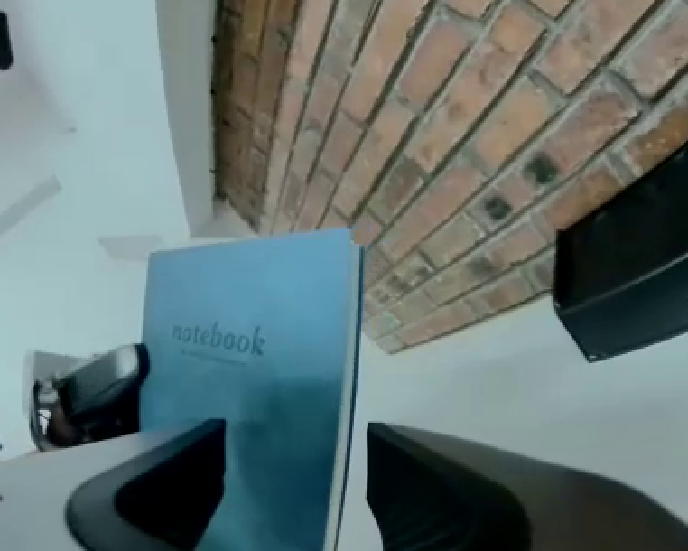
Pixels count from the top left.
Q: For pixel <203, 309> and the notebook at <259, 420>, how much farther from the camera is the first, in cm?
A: 2.0 cm.
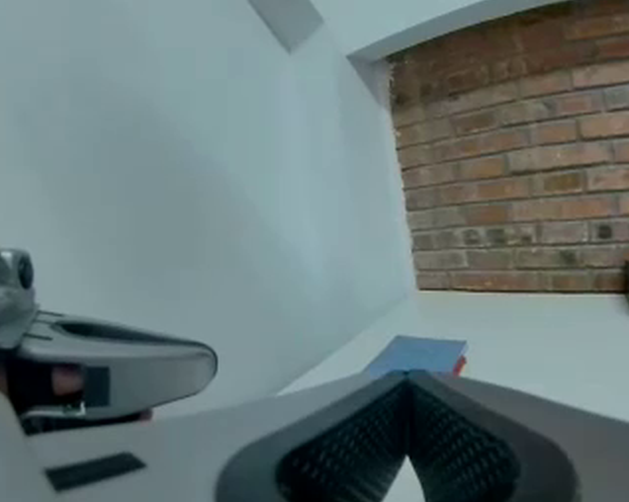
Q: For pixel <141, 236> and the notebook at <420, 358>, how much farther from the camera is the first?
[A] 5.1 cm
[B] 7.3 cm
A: B
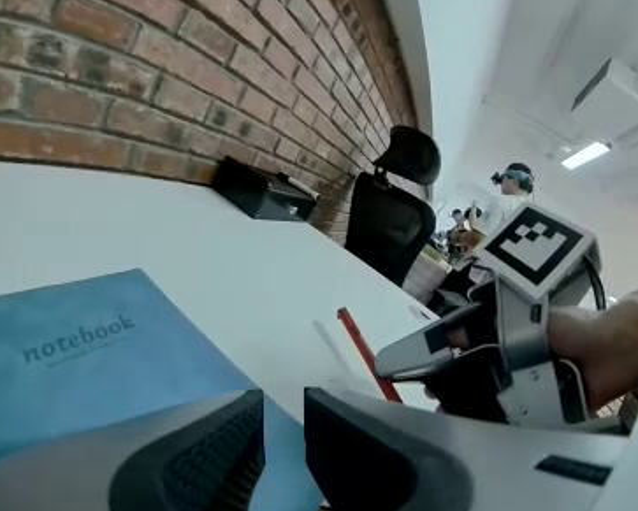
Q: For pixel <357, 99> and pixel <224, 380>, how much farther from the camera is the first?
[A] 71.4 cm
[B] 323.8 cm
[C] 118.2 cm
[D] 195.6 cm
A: A
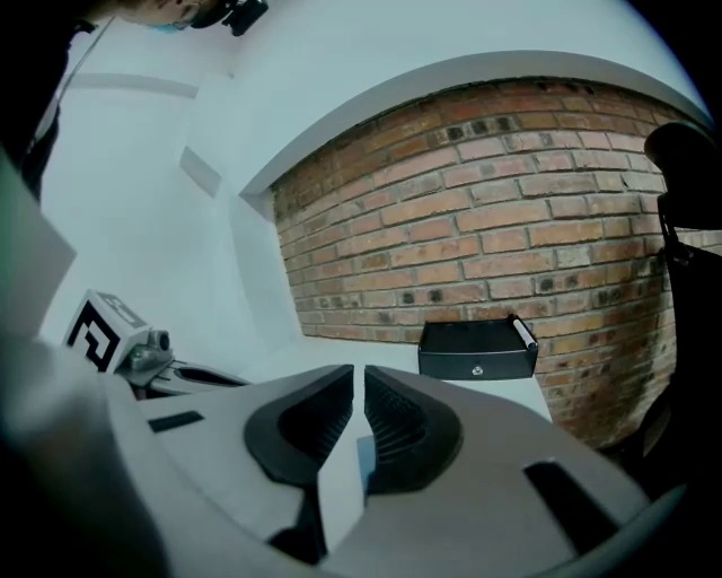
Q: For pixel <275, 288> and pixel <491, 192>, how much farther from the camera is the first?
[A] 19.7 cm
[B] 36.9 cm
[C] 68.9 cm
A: B
